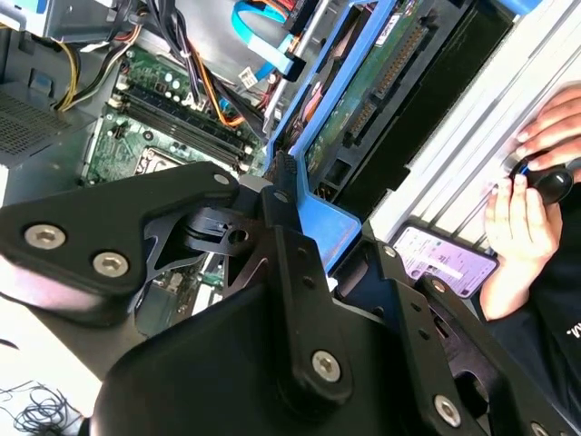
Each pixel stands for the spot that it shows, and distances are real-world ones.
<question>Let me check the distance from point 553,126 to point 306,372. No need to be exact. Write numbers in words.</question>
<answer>Eighteen inches</answer>
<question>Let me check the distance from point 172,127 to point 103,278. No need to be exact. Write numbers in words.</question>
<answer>Fourteen inches</answer>
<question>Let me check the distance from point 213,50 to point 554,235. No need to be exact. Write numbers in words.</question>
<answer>Eighteen inches</answer>
